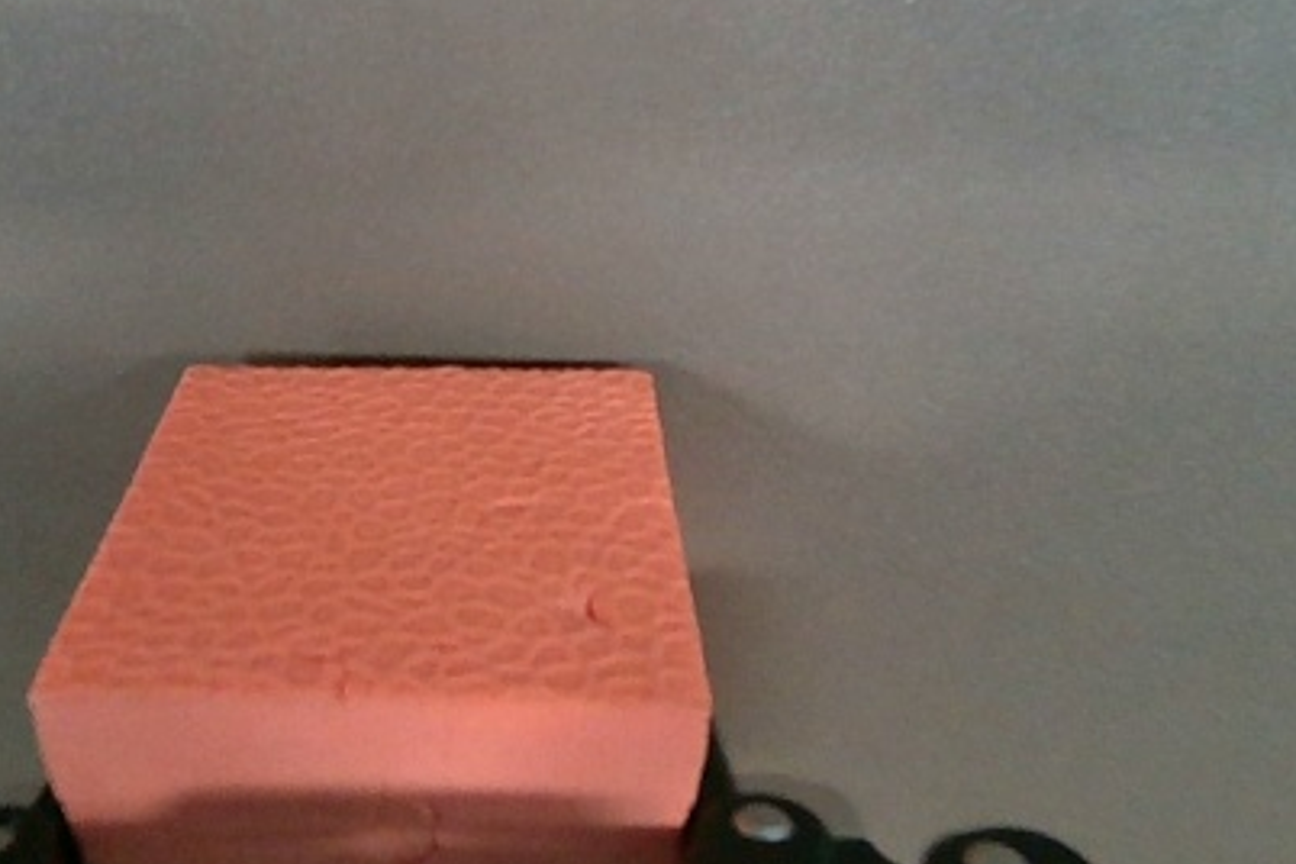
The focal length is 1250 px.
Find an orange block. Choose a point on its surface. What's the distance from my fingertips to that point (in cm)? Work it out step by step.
Where the fingertips would meet: pixel (409, 704), depth ≈ 16.4 cm
Orange block: pixel (372, 710), depth ≈ 11.0 cm
Forward = object depth - fingertip depth = 11.0 - 16.4 = -5.4 cm
Right of the fingertips ≈ 0.0 cm
Down from the fingertips ≈ -1.9 cm
Distance = √(forward² + right² + down²) = √((-5.4)² + 0.0² + (-1.9)²) = 5.7 cm
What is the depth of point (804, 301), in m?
0.161
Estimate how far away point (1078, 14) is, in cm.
14.8
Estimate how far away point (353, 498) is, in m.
0.135
